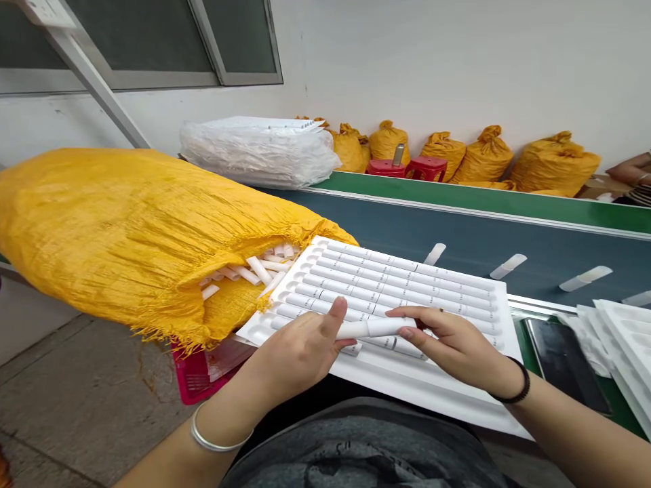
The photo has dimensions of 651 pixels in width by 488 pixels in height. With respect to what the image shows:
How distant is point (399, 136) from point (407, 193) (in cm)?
155.8

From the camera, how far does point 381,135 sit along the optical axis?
6.291ft

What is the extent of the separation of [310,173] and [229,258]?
0.558m

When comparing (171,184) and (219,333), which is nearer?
(219,333)

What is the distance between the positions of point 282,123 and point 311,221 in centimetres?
64.7

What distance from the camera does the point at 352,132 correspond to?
2.242 metres

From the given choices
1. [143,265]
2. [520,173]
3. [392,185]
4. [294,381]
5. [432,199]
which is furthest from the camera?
[520,173]

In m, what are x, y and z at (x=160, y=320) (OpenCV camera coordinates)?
(-0.265, 0.165, 0.370)

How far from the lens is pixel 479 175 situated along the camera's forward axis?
2.043m

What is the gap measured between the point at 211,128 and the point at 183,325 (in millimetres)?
799

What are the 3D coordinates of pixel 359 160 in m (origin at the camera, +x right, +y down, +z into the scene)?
(0.315, -1.017, 1.934)

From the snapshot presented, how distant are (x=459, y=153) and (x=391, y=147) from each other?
0.646 meters

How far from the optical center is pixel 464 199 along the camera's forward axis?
795mm

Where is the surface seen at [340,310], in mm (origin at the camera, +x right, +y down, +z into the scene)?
(14, 81, 193)

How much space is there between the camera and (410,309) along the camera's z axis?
22.8 cm

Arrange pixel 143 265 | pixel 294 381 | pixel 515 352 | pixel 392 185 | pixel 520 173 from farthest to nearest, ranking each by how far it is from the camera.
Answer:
1. pixel 520 173
2. pixel 392 185
3. pixel 143 265
4. pixel 515 352
5. pixel 294 381

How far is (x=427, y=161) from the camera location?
1822 millimetres

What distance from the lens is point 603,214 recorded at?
113.6cm

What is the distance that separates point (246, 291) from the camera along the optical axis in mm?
474

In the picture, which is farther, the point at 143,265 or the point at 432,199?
the point at 432,199

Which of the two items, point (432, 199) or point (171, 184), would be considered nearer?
point (171, 184)

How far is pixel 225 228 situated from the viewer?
1.757ft

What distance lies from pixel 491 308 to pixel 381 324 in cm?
29.0
